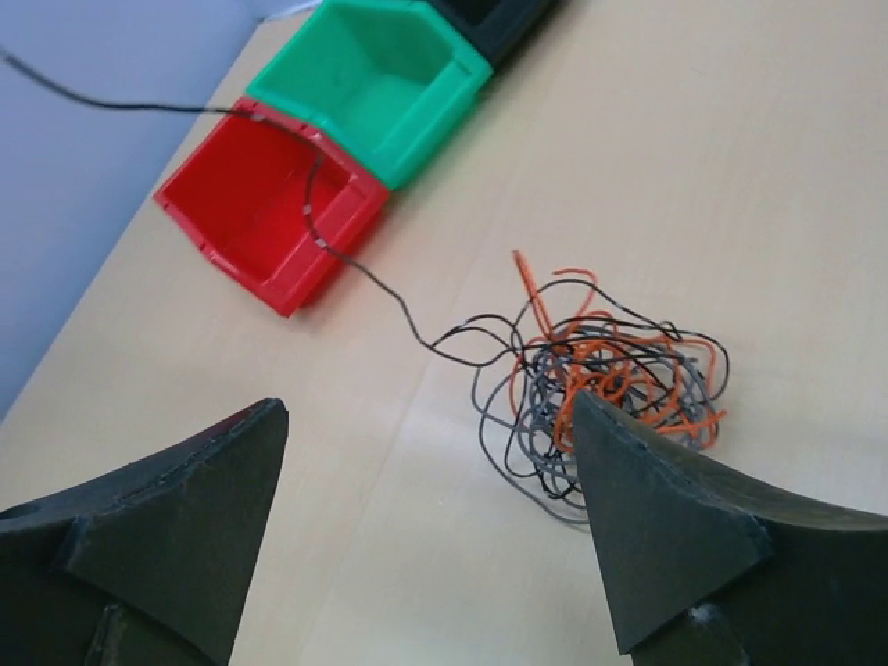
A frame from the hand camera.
[INFO] tool tip to the black bin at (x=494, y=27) along axis: 35.1 cm
[INFO] sideways offset of the black bin from fingertips: right 4.2 cm
